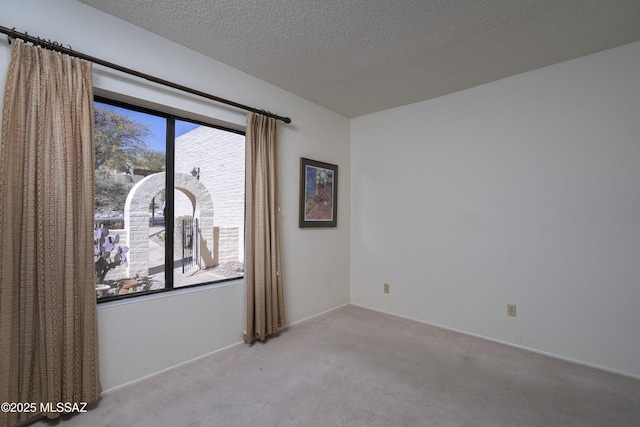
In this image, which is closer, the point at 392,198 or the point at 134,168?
the point at 134,168

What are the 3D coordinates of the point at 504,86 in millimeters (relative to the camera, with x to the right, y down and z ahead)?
(1730, -1191, 2686)

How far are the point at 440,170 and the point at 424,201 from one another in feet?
1.22

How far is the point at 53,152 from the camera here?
5.29ft

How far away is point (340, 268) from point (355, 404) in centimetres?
197

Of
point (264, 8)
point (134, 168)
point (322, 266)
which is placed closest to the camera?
point (264, 8)

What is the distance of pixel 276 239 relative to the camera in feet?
9.05

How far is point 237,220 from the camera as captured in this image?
9.09 feet

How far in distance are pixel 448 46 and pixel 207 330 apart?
296 cm

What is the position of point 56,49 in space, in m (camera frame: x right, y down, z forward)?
(-1.50, -0.93, 1.63)

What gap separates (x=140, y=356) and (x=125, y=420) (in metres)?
0.45

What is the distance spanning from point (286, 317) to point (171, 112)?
2178mm

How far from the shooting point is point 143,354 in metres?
2.03

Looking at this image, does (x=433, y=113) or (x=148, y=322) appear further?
(x=433, y=113)

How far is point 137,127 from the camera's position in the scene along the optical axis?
2.15m

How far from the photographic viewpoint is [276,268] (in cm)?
275

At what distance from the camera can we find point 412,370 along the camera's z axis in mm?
2189

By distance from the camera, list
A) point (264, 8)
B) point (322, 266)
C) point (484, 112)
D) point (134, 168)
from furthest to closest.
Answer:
point (322, 266) → point (484, 112) → point (134, 168) → point (264, 8)

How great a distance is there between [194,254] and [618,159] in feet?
11.4

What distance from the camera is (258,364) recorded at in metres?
2.26

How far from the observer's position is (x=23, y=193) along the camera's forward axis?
5.05 ft

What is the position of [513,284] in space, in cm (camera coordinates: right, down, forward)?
(178, 65, 264)

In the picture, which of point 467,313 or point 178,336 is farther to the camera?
point 467,313
